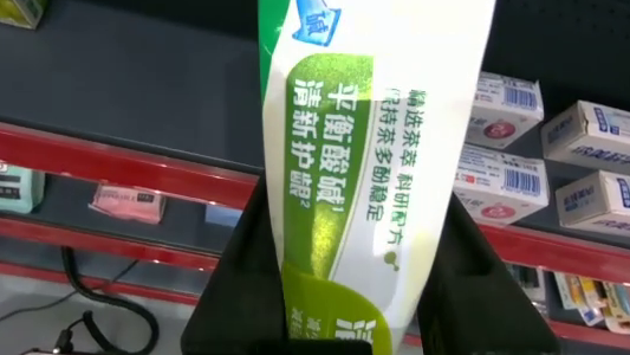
Give me the difference in range between the spot at pixel (x=505, y=30) and the spot at pixel (x=177, y=184), the first being farther.
=> It's 0.119m farther away.
Looking at this photo, what's the depth of the spot at pixel (x=252, y=104)?
=> 0.329m.
Estimate how far from the lens the spot at pixel (x=47, y=181) is.
=> 0.676m from the camera.
What's the depth to the spot at pixel (x=536, y=153)?
=> It's about 0.410m away.
please estimate depth for the spot at pixel (x=245, y=166)
=> Depth: 0.308m.
